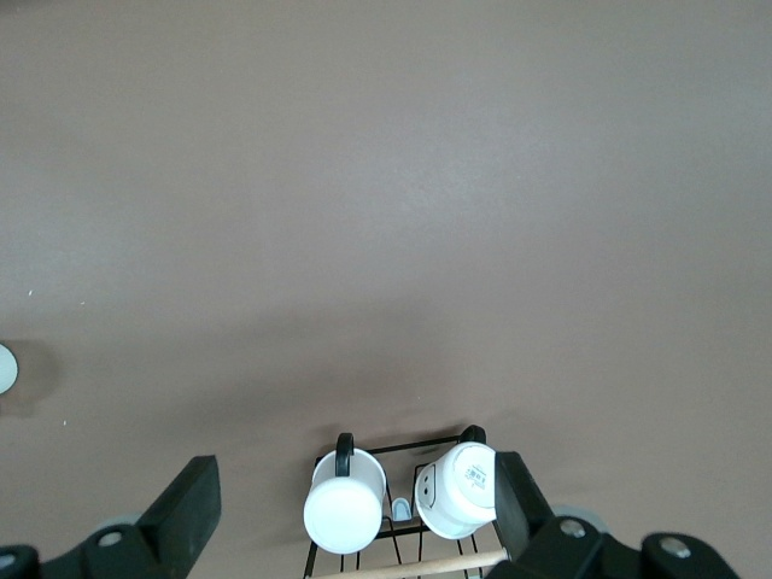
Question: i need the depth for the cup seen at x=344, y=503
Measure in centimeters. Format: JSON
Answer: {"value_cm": 50.8}

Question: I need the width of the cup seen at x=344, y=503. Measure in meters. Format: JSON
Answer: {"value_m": 0.081}

